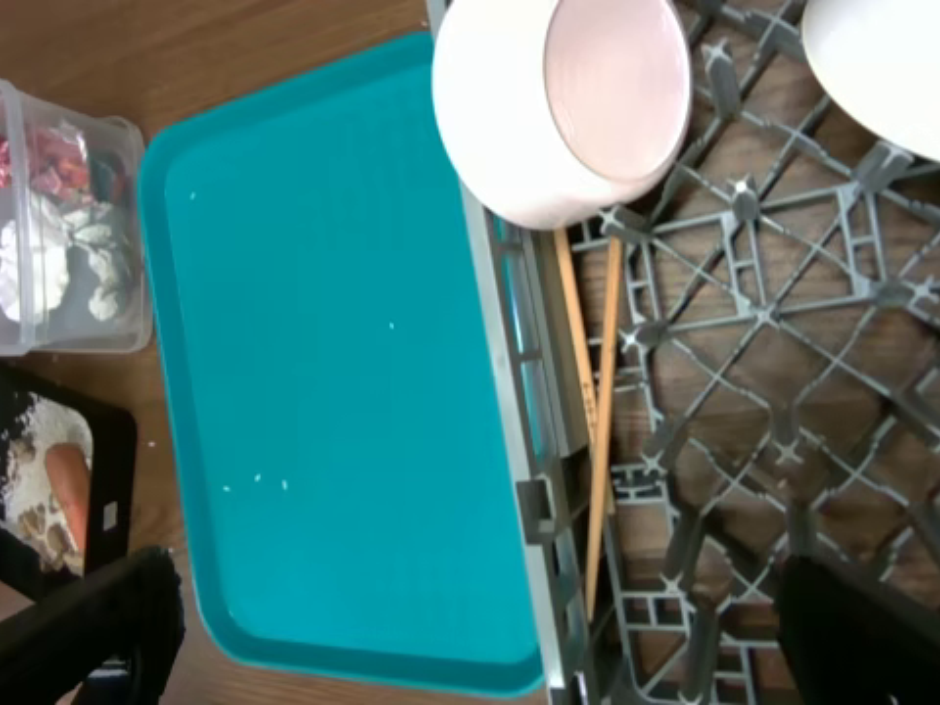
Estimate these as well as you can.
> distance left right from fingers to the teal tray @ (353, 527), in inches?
3.5 in to the left
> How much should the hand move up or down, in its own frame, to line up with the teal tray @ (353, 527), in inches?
8.9 in down
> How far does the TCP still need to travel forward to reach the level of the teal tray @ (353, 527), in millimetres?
280 mm
